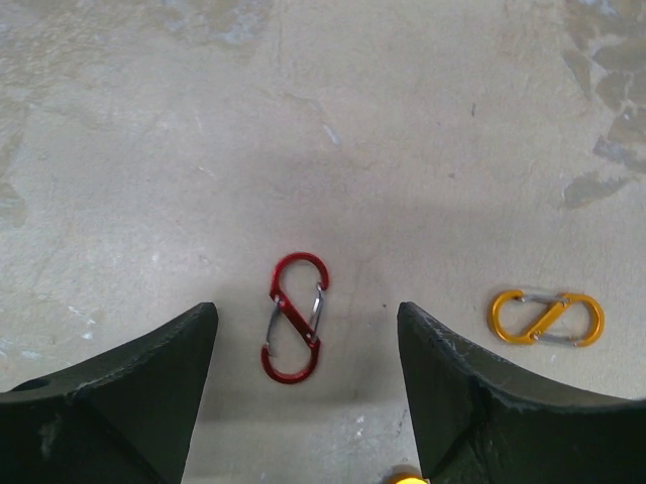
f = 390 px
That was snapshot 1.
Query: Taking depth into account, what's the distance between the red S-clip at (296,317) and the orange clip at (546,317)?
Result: 0.104 m.
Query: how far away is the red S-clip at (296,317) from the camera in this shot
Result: 0.154 m.
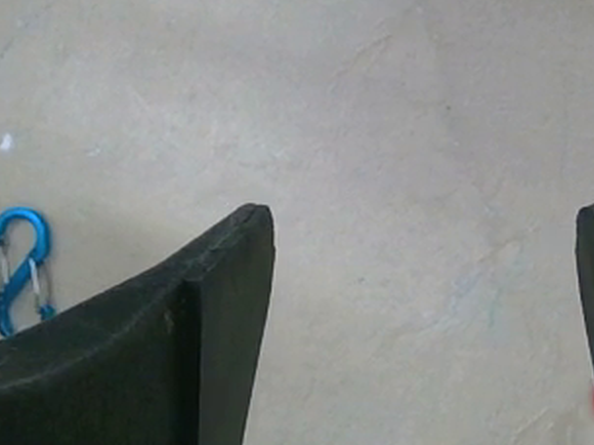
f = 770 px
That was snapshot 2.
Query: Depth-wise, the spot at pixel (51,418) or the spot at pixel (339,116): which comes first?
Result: The spot at pixel (51,418).
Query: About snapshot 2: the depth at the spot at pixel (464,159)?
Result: 0.275 m.
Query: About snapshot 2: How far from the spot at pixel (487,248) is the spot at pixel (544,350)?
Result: 0.041 m.
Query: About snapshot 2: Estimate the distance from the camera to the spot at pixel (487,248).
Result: 0.273 m.
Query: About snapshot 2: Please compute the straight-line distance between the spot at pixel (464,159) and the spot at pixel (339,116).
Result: 0.050 m.
